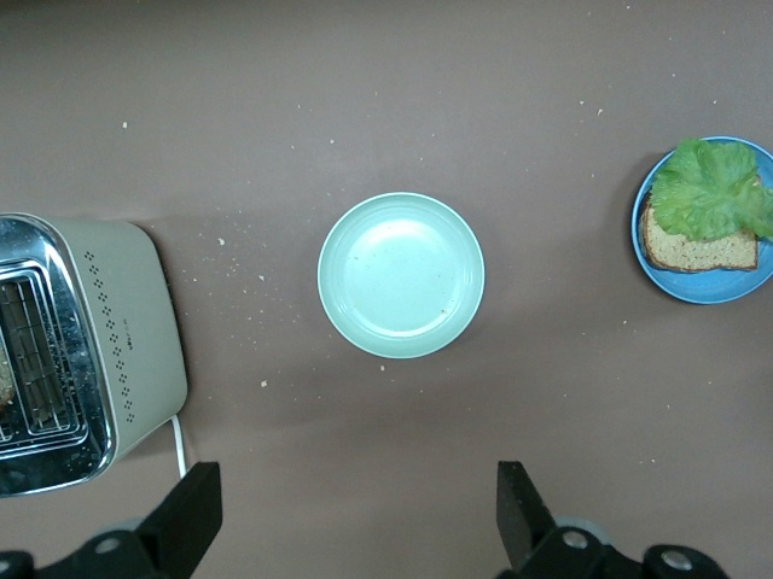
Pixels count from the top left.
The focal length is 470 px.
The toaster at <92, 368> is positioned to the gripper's left.
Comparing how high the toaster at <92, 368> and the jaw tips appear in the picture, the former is higher.
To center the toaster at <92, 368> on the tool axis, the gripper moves 25.2cm left and 2.4cm down.
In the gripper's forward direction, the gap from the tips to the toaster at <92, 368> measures 24.1cm.
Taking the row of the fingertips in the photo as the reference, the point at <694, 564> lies below it.
